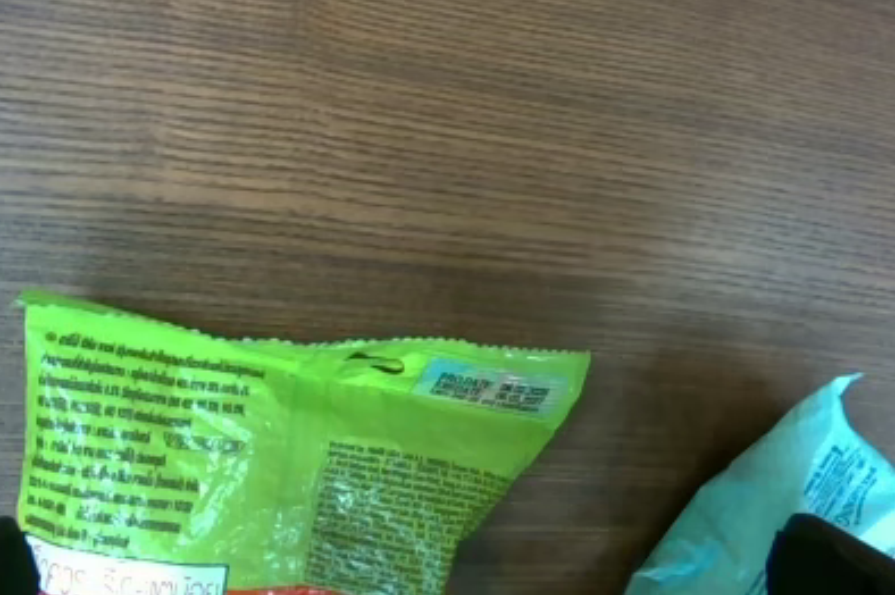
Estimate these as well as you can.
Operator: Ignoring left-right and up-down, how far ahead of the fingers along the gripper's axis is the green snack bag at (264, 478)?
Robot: ~7.1 centimeters
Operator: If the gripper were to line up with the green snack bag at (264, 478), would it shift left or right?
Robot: left
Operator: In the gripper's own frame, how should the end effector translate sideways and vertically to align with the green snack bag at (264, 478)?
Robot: left by 3.4 centimeters; down by 4.6 centimeters
